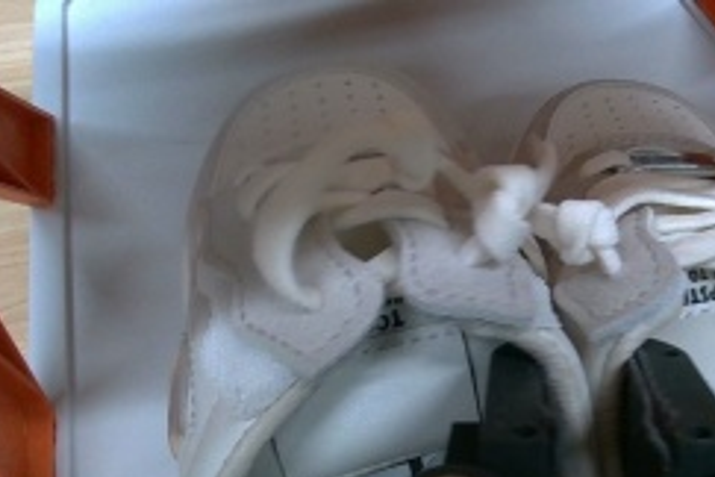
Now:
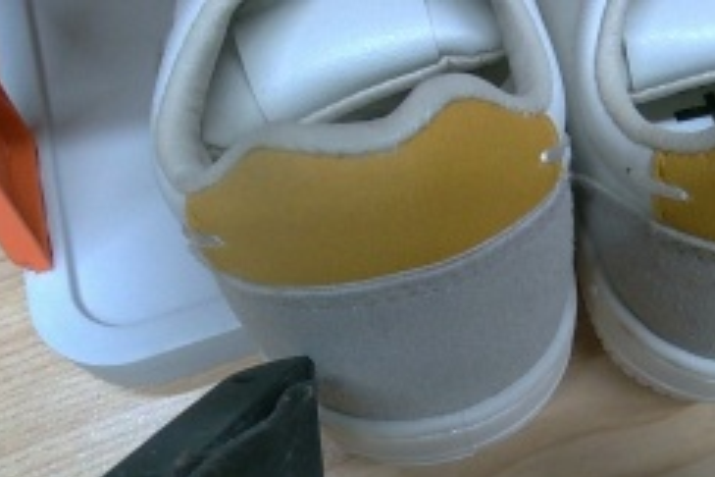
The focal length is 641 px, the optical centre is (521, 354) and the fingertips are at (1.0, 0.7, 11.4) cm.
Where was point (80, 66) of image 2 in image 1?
[110, 327]
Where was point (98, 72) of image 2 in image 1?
[126, 333]
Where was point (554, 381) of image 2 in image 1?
out of view
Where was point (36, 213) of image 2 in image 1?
out of view
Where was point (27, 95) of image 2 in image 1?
[54, 361]
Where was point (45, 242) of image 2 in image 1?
out of view
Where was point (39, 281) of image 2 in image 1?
out of view
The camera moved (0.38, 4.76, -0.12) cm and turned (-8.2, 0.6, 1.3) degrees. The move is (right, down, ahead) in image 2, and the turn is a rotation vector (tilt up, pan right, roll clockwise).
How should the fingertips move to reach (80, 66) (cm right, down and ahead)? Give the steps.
Same point in image 1: (110, 327)
Lens distortion: small
Corrected for the turn = (110, 327) rotated by (8.2, -0.6, -1.3) degrees = (92, 243)
Shift in y = 243 - 66 = 177 px
Pixels from centre = 243 - 354 = -111 px
Depth = (focal length * move down - pixels from centre * move ahead) / shift = (641 * 4.76 - (-111) * (-0.12)) / 177 = (3051.16 - 13.32) / 177 = 3037.84 / 177 = 17.2 cm
Right of the camera ≈ -12.0 cm
Down from the camera ≈ -7.8 cm
From the fingertips = (right, down, depth) - fingertips = (-12.0, -7.8, 17.2) - (1.0, 0.7, 11.4) = (-13.0, -8.5, 5.8) cm
Between the fingers? no
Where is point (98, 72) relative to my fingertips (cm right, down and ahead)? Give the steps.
Same point in image 1: (126, 333)
Lens distortion: small
Corrected for the turn = (126, 333) rotated by (8.2, -0.6, -1.3) degrees = (110, 249)
Shift in y = 249 - 72 = 177 px
Pixels from centre = 249 - 354 = -105 px
Depth = (focal length * move down - pixels from centre * move ahead) / shift = (641 * 4.76 - (-105) * (-0.12)) / 177 = (3051.16 - 12.6) / 177 = 3038.56 / 177 = 17.2 cm
Right of the camera ≈ -11.5 cm
Down from the camera ≈ -7.7 cm
From the fingertips = (right, down, depth) - fingertips = (-11.5, -7.7, 17.2) - (1.0, 0.7, 11.4) = (-12.5, -8.4, 5.8) cm
Between the fingers? no
